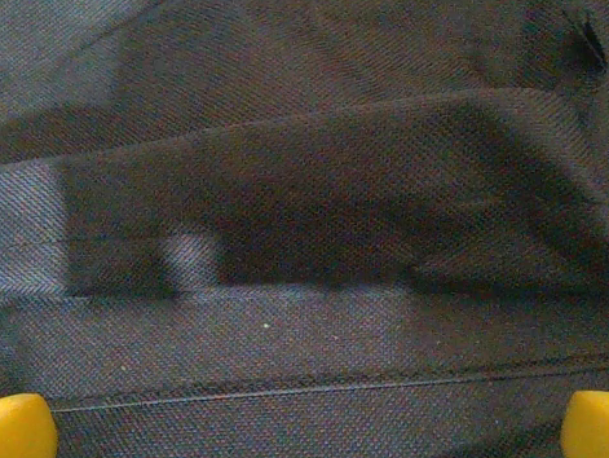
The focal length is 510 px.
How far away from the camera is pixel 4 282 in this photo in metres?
0.133

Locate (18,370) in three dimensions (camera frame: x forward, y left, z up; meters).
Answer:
(0.132, 0.076, -0.037)

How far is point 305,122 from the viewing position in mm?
121

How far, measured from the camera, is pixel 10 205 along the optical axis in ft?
0.435

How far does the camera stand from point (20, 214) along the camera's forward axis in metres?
0.132

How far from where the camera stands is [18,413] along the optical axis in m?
0.085

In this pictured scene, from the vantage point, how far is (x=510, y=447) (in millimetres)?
118

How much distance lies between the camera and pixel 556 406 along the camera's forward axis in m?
0.120

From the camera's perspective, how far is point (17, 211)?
5.21 inches

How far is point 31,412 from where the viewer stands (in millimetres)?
88
